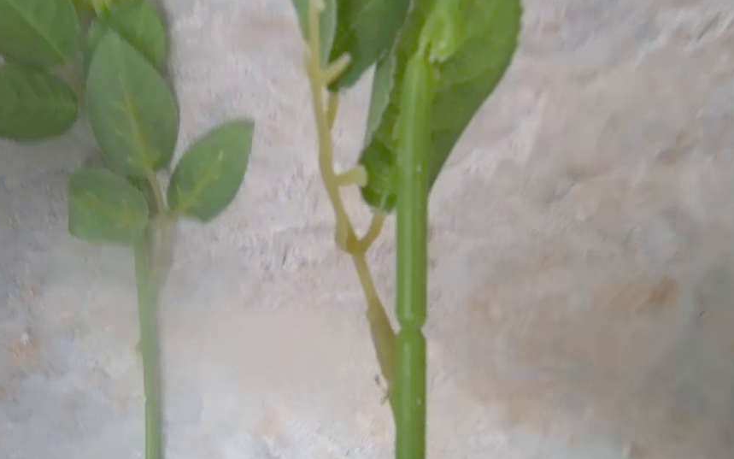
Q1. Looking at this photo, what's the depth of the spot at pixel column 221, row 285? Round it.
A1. approximately 27 centimetres

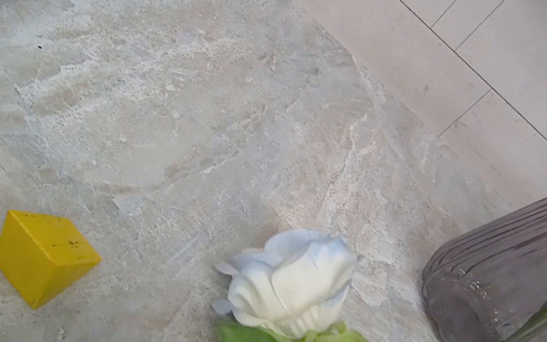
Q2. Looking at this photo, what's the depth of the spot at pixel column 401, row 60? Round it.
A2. approximately 55 centimetres

